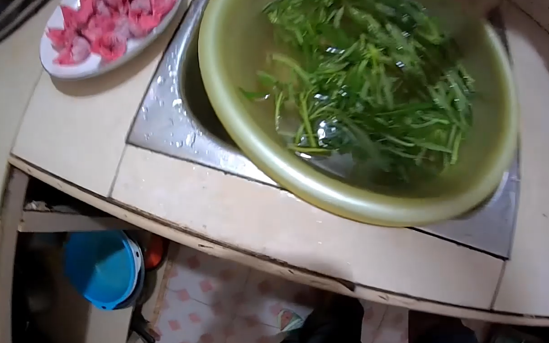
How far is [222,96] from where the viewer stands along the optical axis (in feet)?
0.785

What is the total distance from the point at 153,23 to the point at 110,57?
0.056m

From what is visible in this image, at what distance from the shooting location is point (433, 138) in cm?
28.3

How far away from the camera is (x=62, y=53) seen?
0.223 metres

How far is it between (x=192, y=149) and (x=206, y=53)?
0.097m

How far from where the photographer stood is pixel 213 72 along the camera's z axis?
24.2 cm

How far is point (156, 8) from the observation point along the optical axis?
227mm

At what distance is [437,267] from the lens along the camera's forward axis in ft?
0.694

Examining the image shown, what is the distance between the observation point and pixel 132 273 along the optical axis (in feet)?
2.242

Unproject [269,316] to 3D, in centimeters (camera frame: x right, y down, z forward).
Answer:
(-0.7, 58.0, 100.3)

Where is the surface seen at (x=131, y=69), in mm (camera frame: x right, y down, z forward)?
(-143, -106, 242)

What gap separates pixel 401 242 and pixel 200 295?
0.988m

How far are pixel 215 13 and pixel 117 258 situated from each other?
0.816m

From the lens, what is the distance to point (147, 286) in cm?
99.0

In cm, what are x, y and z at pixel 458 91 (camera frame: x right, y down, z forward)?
(24.2, -10.4, 29.3)

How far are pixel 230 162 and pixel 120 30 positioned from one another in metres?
0.184

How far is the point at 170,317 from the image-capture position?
984 millimetres
